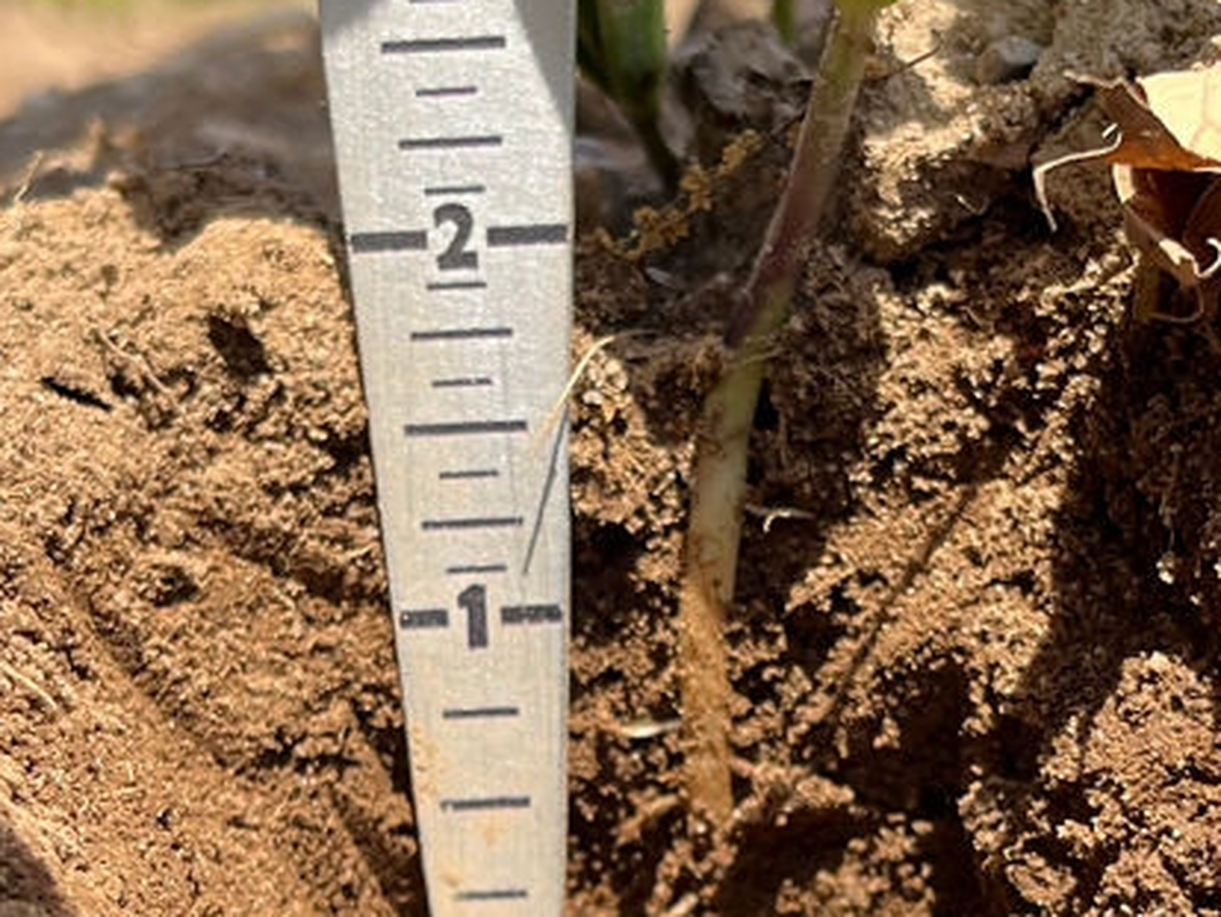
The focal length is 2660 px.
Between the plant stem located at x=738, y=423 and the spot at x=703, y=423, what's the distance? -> Approximately 0.004 m.
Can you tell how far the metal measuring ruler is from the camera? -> 0.197 m or so.
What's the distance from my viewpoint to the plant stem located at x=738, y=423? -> That's 0.197 m.
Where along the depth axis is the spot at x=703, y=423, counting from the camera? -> Depth: 0.200 m.
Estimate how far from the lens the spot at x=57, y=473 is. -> It's 0.195 m away.
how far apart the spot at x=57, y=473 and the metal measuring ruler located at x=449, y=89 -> That's roughly 0.041 m.
